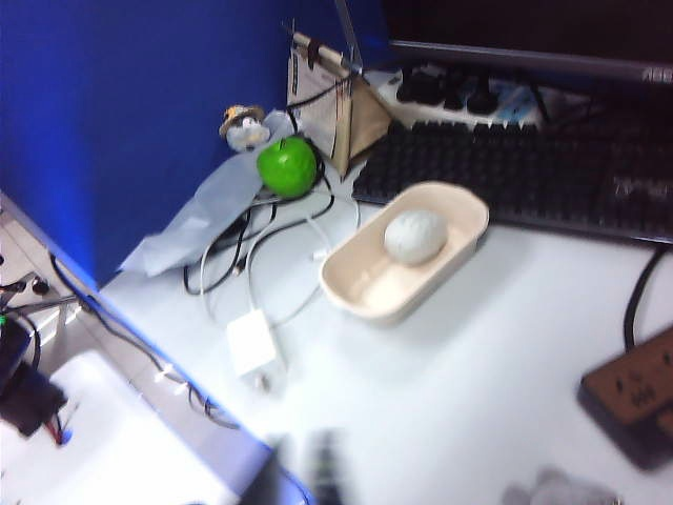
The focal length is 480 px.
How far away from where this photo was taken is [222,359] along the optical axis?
0.529 metres

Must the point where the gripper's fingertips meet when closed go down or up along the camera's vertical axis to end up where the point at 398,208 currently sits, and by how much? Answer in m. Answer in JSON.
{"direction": "up", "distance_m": 0.085}

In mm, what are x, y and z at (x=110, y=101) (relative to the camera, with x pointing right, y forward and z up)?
(-297, 616, 191)

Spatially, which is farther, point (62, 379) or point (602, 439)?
point (62, 379)

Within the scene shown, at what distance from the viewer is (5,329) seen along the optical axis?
47.1cm

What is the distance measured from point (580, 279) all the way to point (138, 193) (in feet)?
1.880

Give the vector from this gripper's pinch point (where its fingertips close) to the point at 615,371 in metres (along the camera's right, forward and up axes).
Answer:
(0.211, 0.260, -0.052)

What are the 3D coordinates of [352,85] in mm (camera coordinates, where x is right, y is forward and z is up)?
(13, 606, 209)

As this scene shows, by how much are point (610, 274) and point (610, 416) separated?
0.534 ft

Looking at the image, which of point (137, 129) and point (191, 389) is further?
point (137, 129)

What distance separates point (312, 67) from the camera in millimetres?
679

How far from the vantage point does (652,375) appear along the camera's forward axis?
0.347 m

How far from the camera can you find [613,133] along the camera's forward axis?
1.663 feet

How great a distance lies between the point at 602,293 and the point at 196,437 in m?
0.420

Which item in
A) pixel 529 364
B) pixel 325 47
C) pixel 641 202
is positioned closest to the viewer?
pixel 529 364

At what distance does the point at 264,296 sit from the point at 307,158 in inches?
7.80

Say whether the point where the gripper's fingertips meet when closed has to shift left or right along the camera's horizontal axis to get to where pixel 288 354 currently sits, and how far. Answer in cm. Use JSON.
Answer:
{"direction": "left", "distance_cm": 4.8}

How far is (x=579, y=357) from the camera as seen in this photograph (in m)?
0.410

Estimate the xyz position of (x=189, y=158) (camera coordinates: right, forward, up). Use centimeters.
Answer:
(-22.9, 71.9, 13.9)

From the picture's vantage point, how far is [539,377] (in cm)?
40.8

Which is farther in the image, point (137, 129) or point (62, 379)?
point (137, 129)

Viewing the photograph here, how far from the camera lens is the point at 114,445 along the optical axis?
1.620 ft

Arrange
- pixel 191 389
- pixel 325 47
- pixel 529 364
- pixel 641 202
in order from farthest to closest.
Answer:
pixel 325 47, pixel 191 389, pixel 641 202, pixel 529 364

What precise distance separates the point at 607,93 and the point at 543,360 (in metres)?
0.380

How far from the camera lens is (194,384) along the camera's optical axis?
520mm

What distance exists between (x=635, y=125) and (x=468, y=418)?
0.396 m

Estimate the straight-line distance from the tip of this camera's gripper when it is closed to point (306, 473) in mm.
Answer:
354
